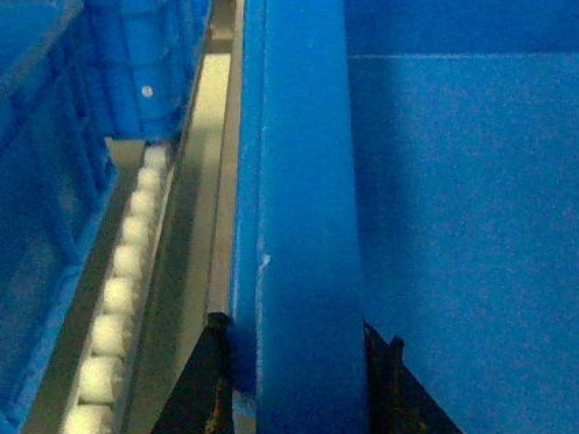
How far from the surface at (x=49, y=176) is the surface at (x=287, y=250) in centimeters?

It comes to 31.8 cm.

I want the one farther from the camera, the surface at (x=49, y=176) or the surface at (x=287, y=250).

The more distant is the surface at (x=49, y=176).

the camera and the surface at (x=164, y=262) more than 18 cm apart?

Yep.

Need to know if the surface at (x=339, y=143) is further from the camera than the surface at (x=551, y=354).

Nope.

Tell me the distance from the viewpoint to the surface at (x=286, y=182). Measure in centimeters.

It's 8.6 cm away.

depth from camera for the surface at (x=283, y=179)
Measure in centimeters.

The surface at (x=283, y=179) sits about 8.6 cm away.

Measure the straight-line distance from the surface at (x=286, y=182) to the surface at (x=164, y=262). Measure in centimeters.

Roughly 38.2 cm in a straight line.

